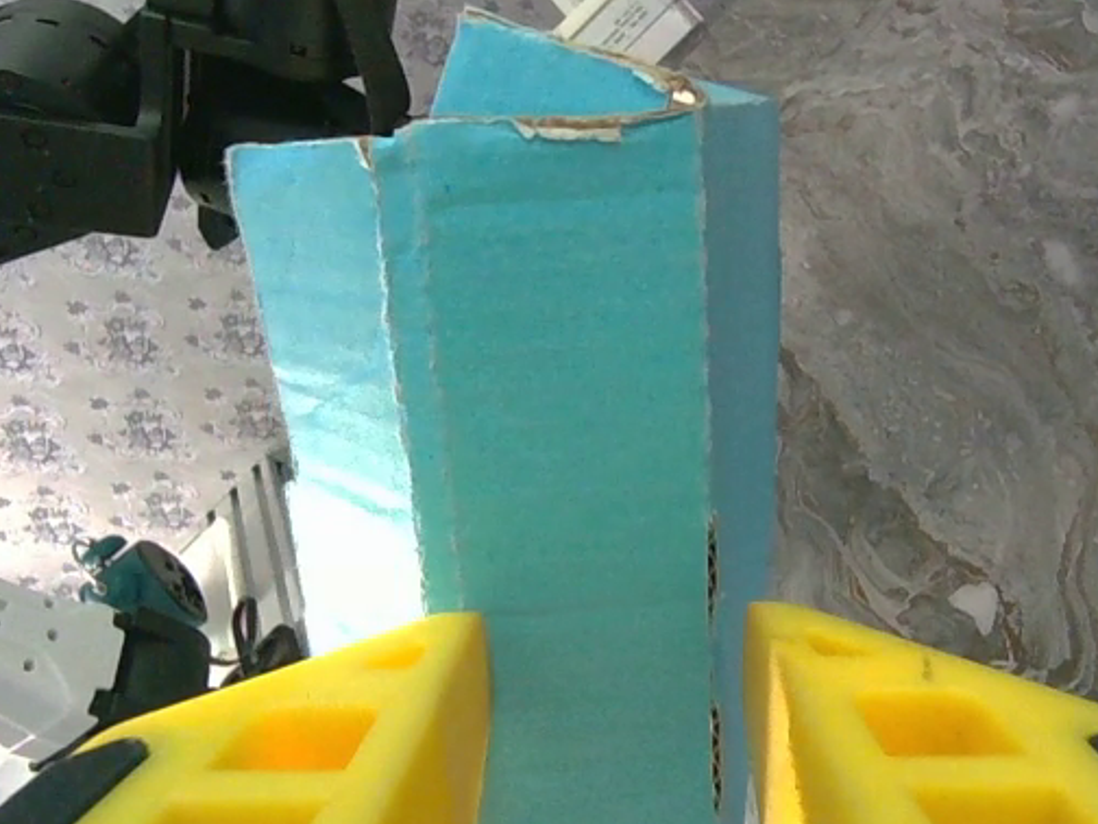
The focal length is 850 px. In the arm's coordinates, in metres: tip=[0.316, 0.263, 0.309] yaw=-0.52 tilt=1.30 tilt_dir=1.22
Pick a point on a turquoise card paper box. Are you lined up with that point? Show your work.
Turquoise card paper box: pixel (519, 293)
Going straight down, the gripper lands at: (616, 648)
Error right in the picture ~ 0.011 m (measured in the arm's xy plane; from this camera angle, the point appears left of the landing spot)
Error up in the picture ~ 0.020 m
Picture right, in the arm's axes = (cos(yaw), sin(yaw)) = (cos(-0.52), sin(-0.52)) = (0.868, -0.497)
Picture up, in the arm's axes = (-sin(yaw), cos(yaw)) = (0.497, 0.868)
Move = error right * picture right + error up * picture up = 0.011 * (0.868, -0.497) + 0.020 * (0.497, 0.868) = (0.019, 0.012) m
Goal = tip + move = (0.316, 0.263) + (0.019, 0.012) = (0.335, 0.275) m
Length of the move = sqrt(0.019**2 + 0.012**2) = 0.022 m
Lined up (within 0.02 m)? 0.022 >= 0.02, so no
